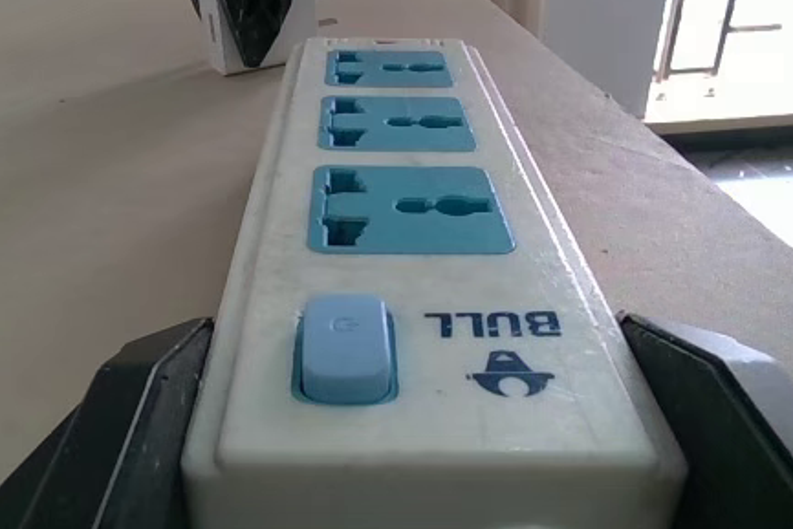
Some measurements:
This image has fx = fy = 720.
How much is the width of the switch?
11 mm.
how far between the switch near (347,350) and the power strip near (427,416)
12 mm.
